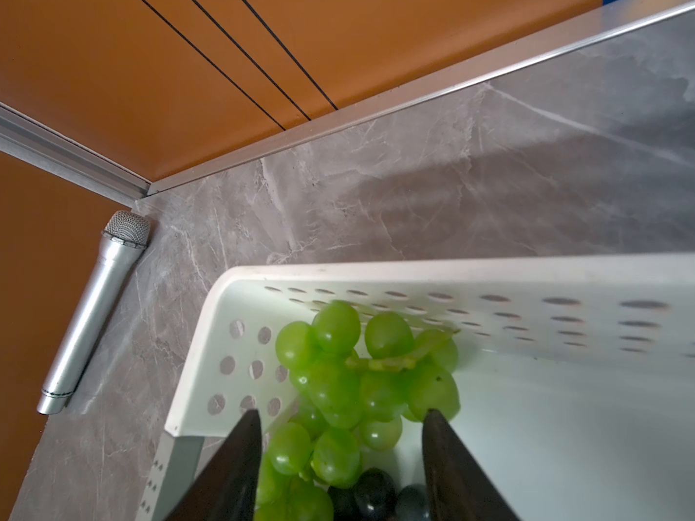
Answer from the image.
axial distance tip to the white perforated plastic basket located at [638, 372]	0.9 inches
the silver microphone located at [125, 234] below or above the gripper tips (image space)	above
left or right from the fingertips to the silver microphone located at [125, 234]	left
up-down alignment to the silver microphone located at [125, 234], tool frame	3.1 inches down
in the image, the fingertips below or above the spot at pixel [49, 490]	above
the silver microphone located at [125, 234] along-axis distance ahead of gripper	11.3 inches
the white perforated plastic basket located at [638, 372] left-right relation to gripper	right
